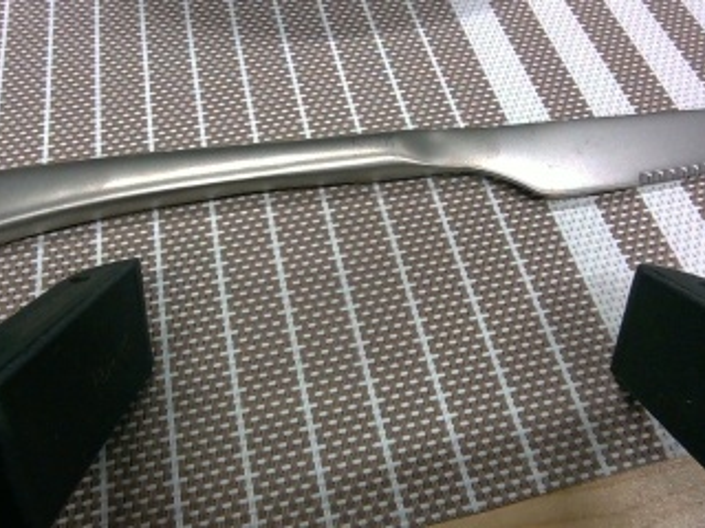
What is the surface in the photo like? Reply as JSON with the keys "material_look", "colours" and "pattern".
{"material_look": "woven", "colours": ["brown", "white"], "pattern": "striped"}
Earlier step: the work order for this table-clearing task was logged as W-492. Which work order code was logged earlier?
W-492
depth from camera for the slim matte steel table knife seen at <333, 168>
4.3 in
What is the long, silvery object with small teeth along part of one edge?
It is a table knife.
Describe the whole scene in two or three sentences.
A metal table knife lies across a brown-and-white striped woven placemat. Two dark gripper fingers reach in from the left and right sides. A bit of light wood-coloured surface shows at the bottom right.
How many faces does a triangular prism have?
Five faces
